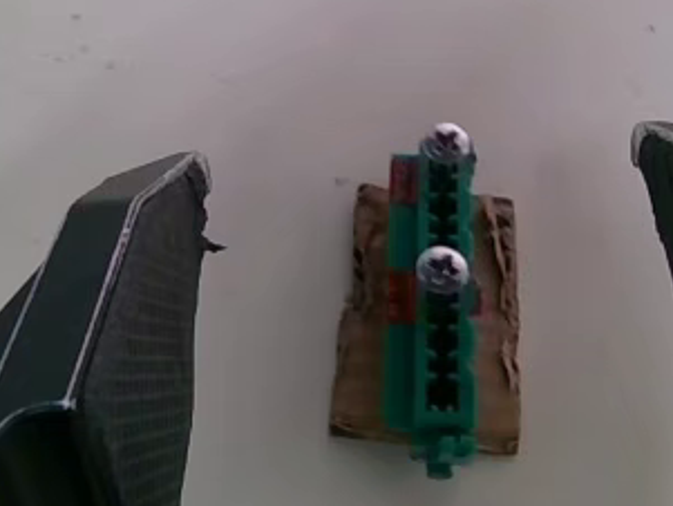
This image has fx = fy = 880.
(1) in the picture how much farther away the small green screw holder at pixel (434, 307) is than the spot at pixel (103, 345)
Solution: Around 39 mm
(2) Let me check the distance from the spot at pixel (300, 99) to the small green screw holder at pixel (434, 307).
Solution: Around 41 mm
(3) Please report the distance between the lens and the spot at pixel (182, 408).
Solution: Around 97 mm
